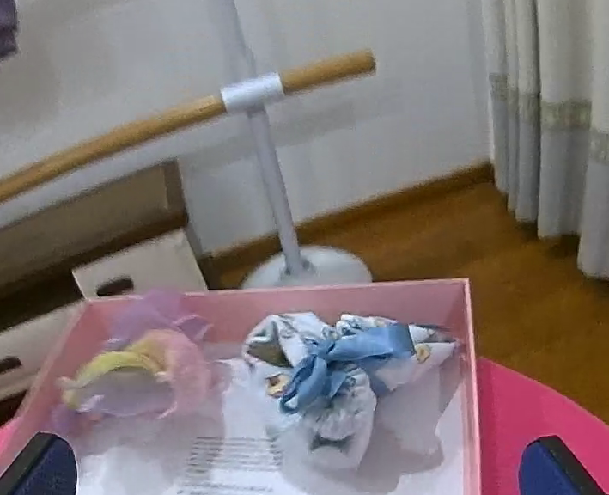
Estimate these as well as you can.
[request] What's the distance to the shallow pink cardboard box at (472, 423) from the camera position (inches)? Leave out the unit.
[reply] 10.7
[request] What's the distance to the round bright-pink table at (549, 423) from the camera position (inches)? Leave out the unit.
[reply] 11.5
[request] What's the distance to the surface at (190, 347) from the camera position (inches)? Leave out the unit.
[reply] 13.1
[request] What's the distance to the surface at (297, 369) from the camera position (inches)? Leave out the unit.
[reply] 11.0
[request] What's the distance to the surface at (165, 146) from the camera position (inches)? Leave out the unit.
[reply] 60.1
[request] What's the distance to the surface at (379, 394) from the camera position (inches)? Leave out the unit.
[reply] 11.8
